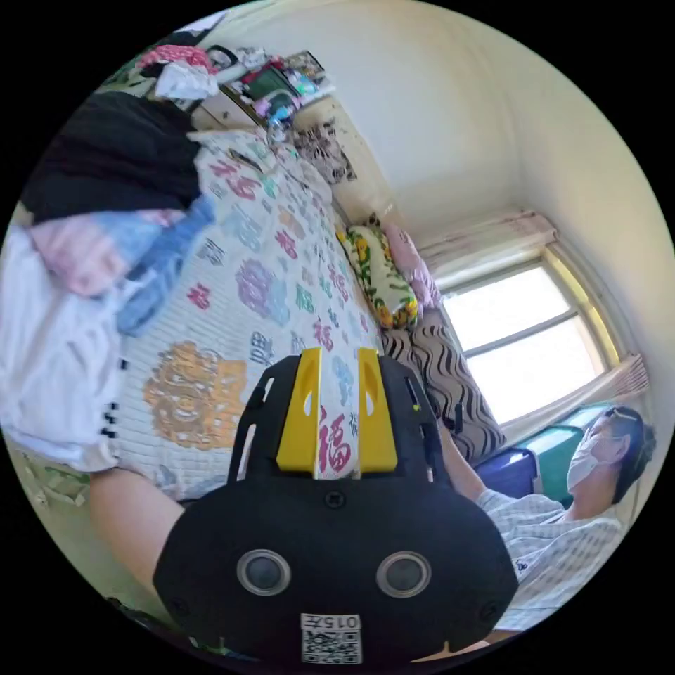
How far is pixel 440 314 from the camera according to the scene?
82.06 inches

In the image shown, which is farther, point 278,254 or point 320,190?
point 320,190

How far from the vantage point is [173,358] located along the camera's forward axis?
0.32 m

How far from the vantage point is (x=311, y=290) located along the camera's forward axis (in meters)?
0.90

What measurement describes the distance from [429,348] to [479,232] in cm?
199.4

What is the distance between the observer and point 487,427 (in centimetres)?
122.0

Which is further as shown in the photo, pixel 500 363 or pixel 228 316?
pixel 500 363

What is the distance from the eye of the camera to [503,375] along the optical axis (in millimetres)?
1719

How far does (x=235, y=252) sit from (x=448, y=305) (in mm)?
2573

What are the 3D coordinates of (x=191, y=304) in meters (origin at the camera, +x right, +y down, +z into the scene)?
(-0.351, -0.096, 0.379)

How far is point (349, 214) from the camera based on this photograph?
2267 mm

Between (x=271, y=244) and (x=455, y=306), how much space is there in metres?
2.42

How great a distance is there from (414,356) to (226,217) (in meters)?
1.69

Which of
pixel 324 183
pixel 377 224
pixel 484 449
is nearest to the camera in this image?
pixel 484 449

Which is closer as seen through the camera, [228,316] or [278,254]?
[228,316]

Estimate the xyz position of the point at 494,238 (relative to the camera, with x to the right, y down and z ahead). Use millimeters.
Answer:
(2064, -1443, 1947)

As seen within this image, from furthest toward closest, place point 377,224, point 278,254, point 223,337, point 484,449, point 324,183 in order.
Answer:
point 377,224, point 324,183, point 484,449, point 278,254, point 223,337

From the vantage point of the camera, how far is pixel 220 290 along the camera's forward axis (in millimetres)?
461

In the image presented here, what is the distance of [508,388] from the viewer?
1632 mm

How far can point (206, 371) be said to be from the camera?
0.38 metres

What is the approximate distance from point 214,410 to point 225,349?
6.05 inches

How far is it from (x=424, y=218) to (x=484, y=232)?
0.91 metres

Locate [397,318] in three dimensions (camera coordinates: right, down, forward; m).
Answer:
(0.550, -0.272, 1.877)
